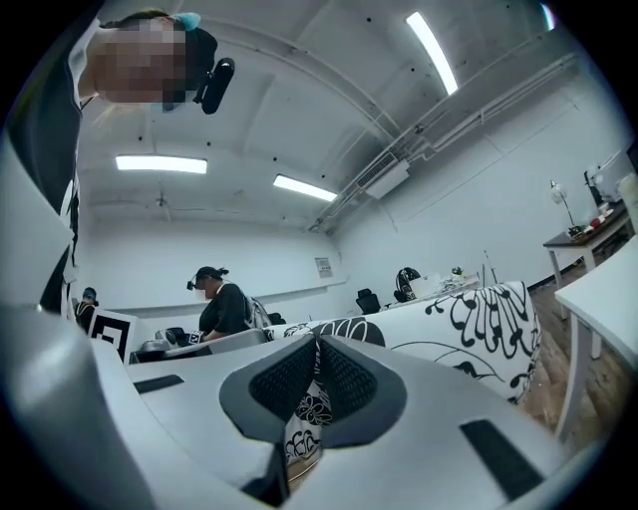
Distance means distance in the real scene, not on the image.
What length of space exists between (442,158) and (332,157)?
2274 millimetres

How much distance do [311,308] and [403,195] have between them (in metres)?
3.232

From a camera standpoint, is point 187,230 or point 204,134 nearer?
point 204,134

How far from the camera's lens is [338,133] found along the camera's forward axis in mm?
2190

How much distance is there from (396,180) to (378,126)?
3.835 feet

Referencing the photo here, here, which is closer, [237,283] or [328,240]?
[237,283]

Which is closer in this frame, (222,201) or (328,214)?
(222,201)

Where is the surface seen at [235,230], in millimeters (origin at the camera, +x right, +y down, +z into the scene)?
(-1683, -610, 3035)

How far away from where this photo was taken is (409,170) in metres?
2.798

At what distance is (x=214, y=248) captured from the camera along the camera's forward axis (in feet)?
8.727

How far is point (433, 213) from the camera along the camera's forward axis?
8.179 ft

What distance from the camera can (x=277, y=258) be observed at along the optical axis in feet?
10.841

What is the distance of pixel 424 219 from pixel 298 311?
320.5 centimetres

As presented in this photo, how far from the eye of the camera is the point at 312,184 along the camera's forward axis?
8.095ft

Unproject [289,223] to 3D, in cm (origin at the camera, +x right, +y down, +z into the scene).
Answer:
(-62.0, -88.7, 373.5)

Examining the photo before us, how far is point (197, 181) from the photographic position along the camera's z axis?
7.079ft

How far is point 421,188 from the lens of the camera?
2641mm

